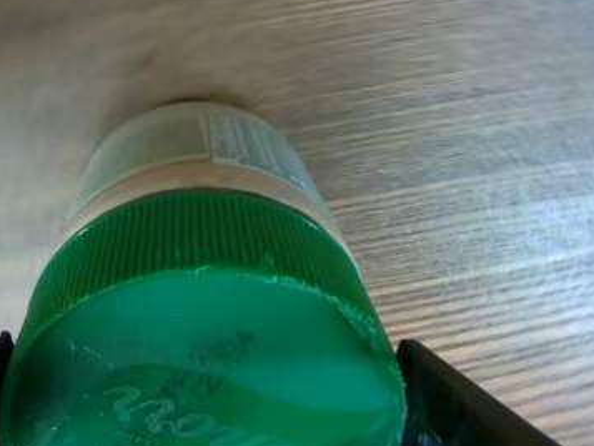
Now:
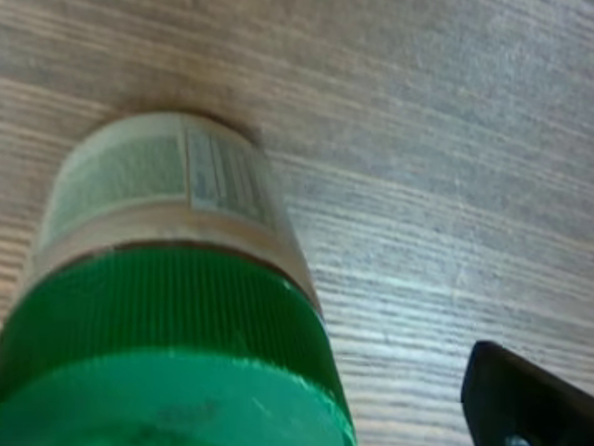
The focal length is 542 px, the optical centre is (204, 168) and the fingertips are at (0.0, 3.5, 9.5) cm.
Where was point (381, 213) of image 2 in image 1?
[447, 213]
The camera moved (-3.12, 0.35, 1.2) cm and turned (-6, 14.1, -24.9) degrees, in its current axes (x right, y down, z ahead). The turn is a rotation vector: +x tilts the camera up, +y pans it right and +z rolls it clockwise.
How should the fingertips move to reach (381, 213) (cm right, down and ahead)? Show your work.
In image 1: (447, 213)
Lens distortion: small
Without the rotation = (447, 213) rotated by (6, -14.1, 24.9) degrees = (276, 220)
Disparity in x = 276 - 381 = -105 px
Pixels from centre = 276 - 204 = 72 px
Depth = (focal length * move right - pixels from centre * move ahead) / disparity = (542 * (-3.12) - 72 * 1.2) / (-105) = (-1691.04 - 86.4) / (-105) = -1777.44 / (-105) = 16.9 cm
Right of the camera = (x - centre x) * depth / focal length = (381 - 204) * 16.9 / 542 = 5.5 cm
Down from the camera = (y - centre y) * depth / focal length = (213 - 168) * 16.9 / 542 = 1.4 cm
From the fingertips = (right, down, depth) - fingertips = (5.5, 1.4, 16.9) - (0.0, 3.5, 9.5) = (5.5, -2.1, 7.4) cm
Is that point where the fingertips would close? no
